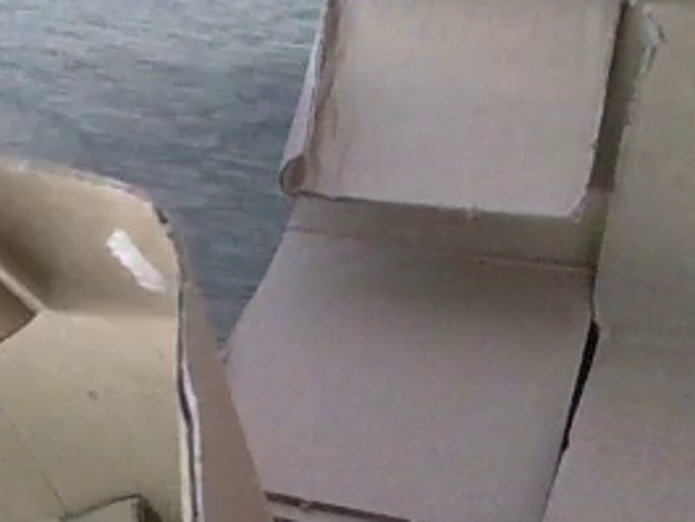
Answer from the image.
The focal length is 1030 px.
The distance between the camera and the surface at <247, 237> comes out to 206 mm.
In this photo, of the surface at <460, 363> and the surface at <82, 45>, the more distant one is the surface at <82, 45>.
Relative to the camera, the surface at <216, 224> sits at a depth of 210 mm.
Between the surface at <198, 74> and the surface at <247, 237>, the distance is 43 mm.
The picture puts the surface at <389, 502> at a depth of 145 mm.
The depth at the surface at <407, 360> is 166 mm.
The 3D distance between the surface at <407, 360> and the surface at <216, 224> comes to 62 mm.
The camera is separated from the surface at <198, 74> by 227 mm.
